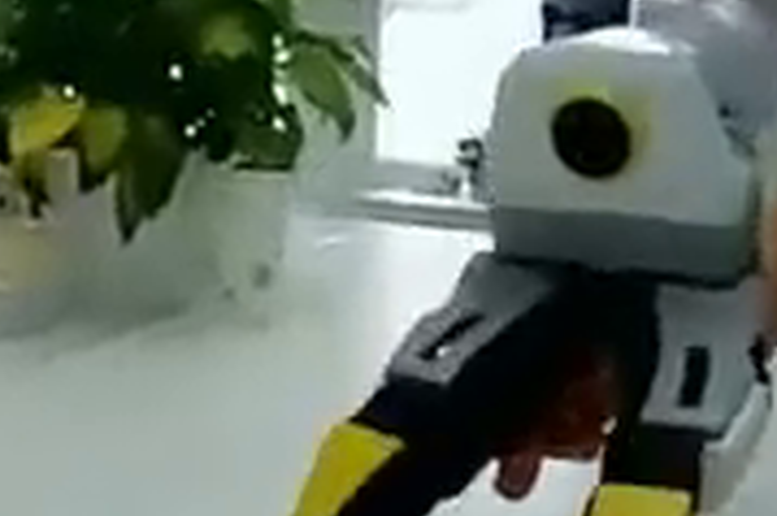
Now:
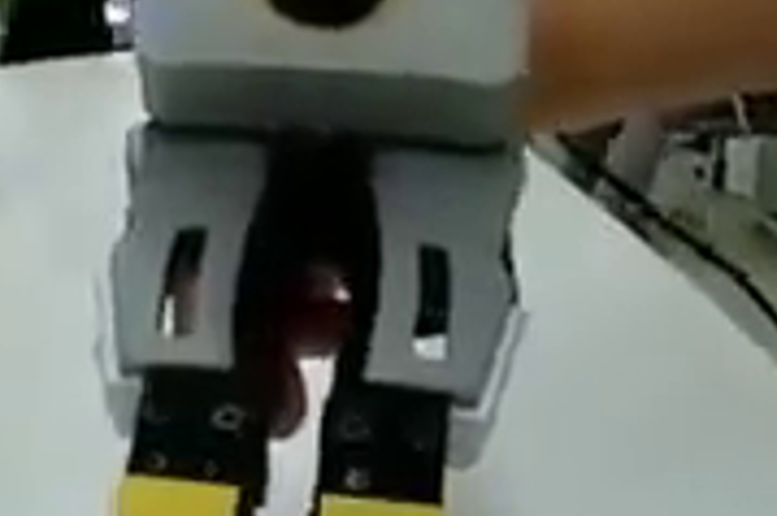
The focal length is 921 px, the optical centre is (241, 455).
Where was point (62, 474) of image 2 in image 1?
hidden
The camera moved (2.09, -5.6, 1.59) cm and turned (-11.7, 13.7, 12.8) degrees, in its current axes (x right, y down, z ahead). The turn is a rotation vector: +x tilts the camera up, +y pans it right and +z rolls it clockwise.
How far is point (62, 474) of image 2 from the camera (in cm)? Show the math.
Match in image 1: hidden, so can't triangulate
Depth ≈ 31.8 cm
